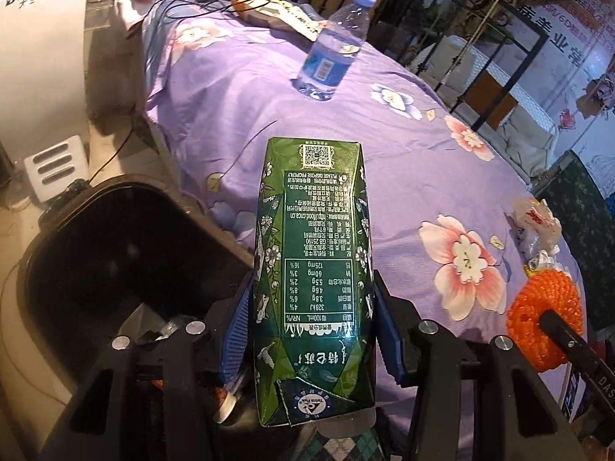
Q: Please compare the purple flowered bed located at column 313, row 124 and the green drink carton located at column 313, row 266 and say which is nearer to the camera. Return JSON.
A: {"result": "green drink carton"}
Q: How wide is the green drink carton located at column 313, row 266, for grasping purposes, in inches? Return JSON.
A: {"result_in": 1.7}
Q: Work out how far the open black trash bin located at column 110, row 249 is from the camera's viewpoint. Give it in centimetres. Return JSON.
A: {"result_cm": 25.5}
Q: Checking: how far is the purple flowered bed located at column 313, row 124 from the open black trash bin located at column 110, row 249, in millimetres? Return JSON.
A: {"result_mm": 303}
